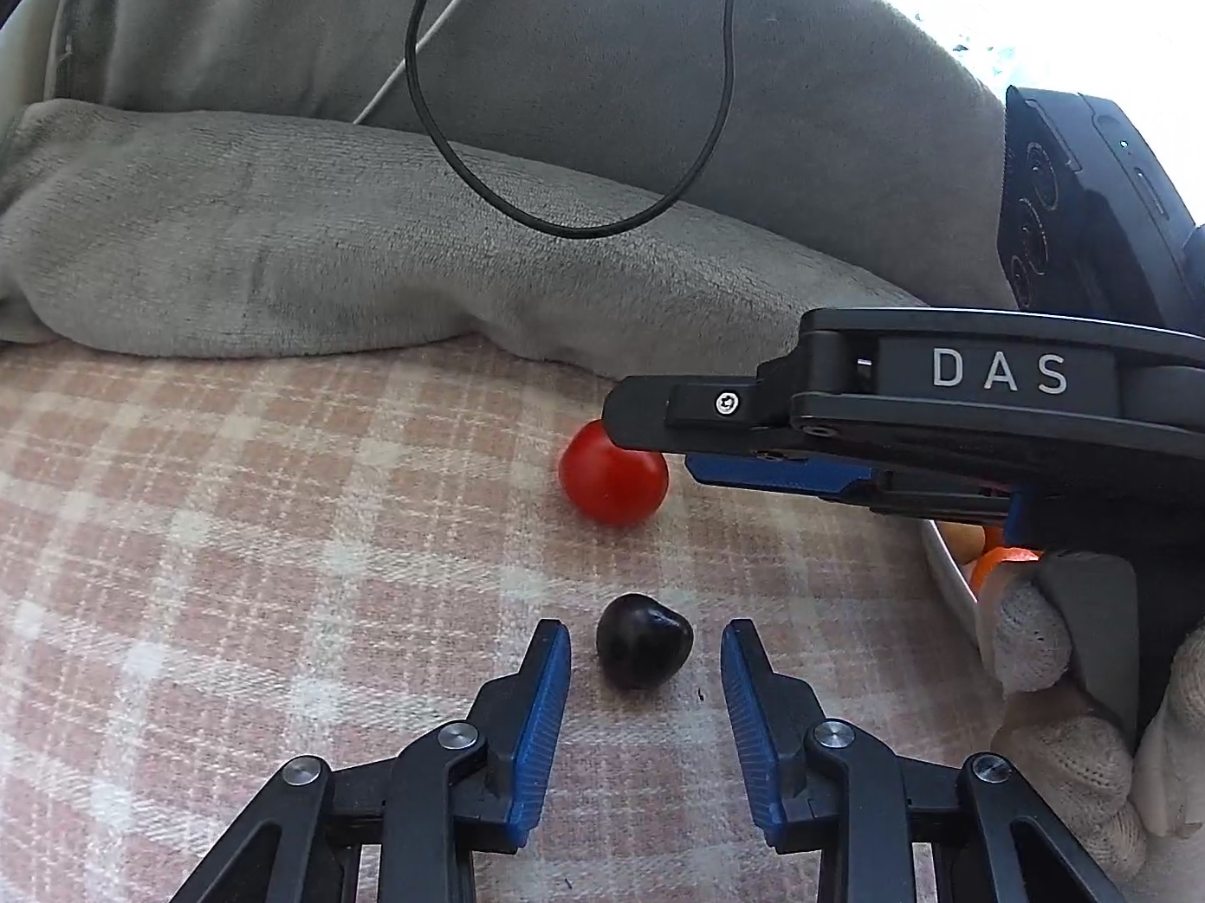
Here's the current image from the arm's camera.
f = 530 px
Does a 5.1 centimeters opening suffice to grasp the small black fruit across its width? yes
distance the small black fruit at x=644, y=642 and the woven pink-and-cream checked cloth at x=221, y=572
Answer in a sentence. The small black fruit at x=644, y=642 and the woven pink-and-cream checked cloth at x=221, y=572 sit about 11.2 centimeters from each other.
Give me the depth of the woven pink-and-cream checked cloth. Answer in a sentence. In camera coordinates, the woven pink-and-cream checked cloth has a depth of 10.3 centimeters.
